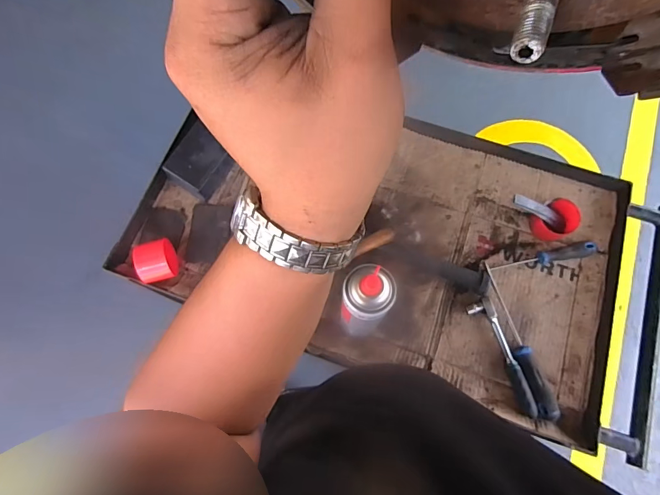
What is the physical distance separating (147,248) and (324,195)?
0.590 metres

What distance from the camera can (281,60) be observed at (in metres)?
0.118

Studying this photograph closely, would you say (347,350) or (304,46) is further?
(347,350)

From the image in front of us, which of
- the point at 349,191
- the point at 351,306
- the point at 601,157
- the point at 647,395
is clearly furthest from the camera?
the point at 601,157

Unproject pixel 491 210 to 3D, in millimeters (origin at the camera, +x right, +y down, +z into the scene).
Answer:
(294, -68, 716)

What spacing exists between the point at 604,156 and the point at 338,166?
192.2cm

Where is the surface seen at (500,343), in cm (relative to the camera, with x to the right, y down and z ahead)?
(27.6, 15.4, 63.5)

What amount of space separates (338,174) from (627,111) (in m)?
2.046

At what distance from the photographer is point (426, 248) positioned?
71.0 centimetres

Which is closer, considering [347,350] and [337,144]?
[337,144]

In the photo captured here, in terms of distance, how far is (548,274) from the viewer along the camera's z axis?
67.7 cm

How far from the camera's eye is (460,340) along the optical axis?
0.645 m

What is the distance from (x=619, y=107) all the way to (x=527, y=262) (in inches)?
55.36

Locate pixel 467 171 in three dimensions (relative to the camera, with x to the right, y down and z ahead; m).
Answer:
(0.256, -0.141, 0.732)

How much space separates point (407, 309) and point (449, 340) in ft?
0.273

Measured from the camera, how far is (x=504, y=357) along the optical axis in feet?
2.062

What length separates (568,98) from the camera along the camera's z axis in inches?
66.09

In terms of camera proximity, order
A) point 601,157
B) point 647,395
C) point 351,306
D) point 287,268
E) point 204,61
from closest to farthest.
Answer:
point 204,61, point 287,268, point 351,306, point 647,395, point 601,157

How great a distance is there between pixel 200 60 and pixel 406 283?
59.0cm

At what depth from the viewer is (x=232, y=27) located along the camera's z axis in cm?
11.3

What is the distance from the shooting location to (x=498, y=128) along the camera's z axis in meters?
1.616

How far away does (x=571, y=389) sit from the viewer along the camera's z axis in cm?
61.6

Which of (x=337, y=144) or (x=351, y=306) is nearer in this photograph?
(x=337, y=144)
